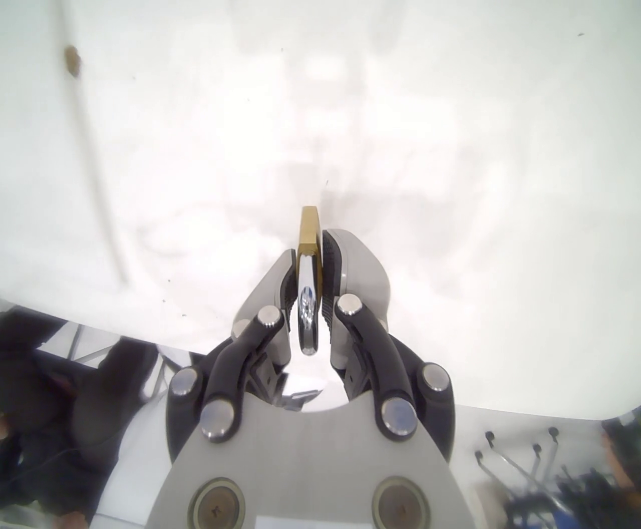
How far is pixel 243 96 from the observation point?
0.11m

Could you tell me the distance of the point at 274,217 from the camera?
14.7 centimetres

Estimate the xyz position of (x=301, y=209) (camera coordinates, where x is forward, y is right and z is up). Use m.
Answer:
(0.142, -0.007, 0.027)

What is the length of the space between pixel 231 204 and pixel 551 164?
0.561ft

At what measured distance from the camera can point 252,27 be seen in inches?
3.71

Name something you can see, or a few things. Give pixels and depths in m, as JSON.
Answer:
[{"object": "chrome shackle", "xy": [307, 311], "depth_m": 0.101}]

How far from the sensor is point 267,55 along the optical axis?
3.93 inches

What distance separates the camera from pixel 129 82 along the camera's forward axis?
0.360 feet

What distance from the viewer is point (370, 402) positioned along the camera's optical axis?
6.2 centimetres

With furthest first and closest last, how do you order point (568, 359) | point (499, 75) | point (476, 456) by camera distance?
point (476, 456), point (568, 359), point (499, 75)

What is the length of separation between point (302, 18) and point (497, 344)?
25.1 centimetres

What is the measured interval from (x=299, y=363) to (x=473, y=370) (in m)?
0.17

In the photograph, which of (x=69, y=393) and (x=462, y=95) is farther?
(x=69, y=393)

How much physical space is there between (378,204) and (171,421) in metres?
0.13

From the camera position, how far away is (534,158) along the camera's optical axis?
11.0 cm

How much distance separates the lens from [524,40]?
8.5 cm

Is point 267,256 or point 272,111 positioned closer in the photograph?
point 272,111

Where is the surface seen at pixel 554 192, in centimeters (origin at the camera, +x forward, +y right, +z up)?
(11.8, 12.6, 3.3)
